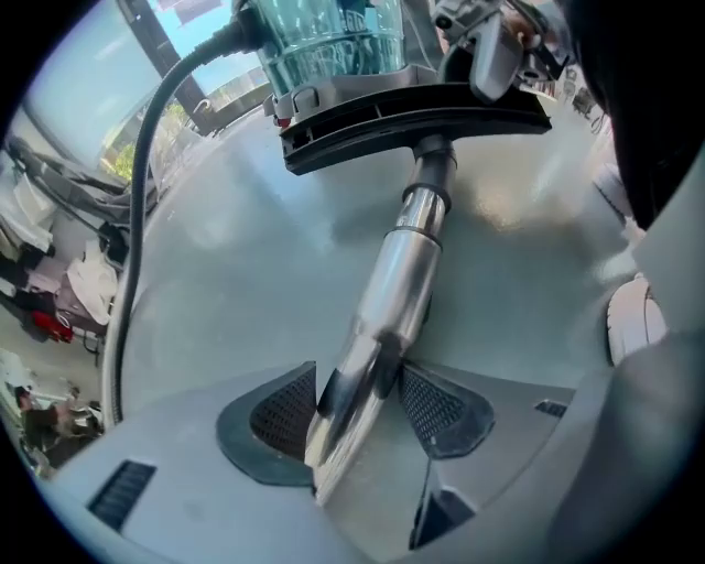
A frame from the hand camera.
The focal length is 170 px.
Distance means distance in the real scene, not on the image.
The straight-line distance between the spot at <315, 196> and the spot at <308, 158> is 6.6 cm.
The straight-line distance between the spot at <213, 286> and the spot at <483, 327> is 27.9 cm.
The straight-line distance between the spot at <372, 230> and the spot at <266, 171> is 25.4 cm.
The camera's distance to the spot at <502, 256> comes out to 11.6 cm.
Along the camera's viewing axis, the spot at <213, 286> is 17.0 cm out.
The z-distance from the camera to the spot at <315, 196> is 18.5 cm.
